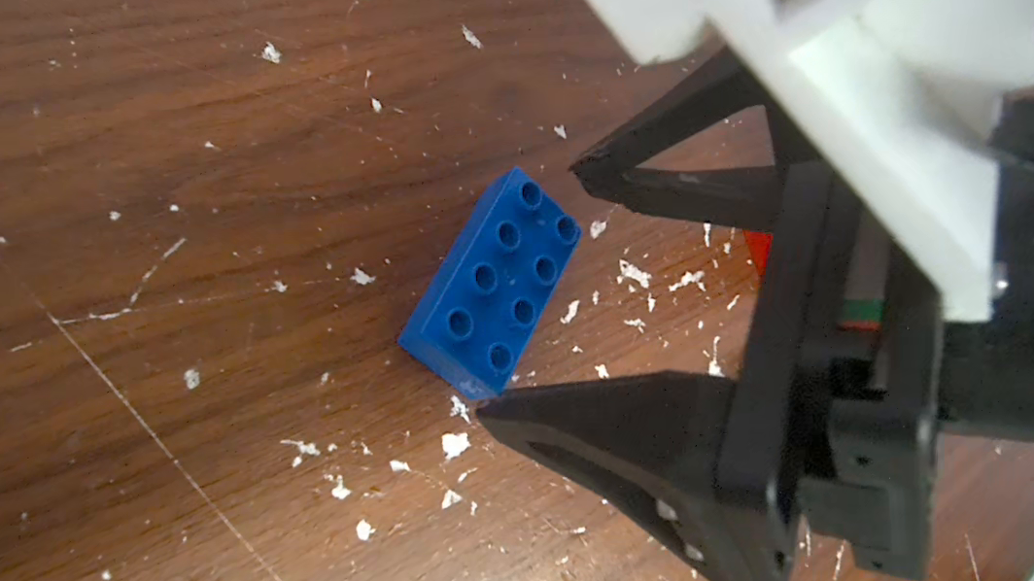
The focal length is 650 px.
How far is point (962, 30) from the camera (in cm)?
9.1
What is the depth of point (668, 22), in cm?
8.9
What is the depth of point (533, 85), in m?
0.245
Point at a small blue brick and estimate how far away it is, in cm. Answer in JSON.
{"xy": [469, 332], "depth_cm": 19.3}
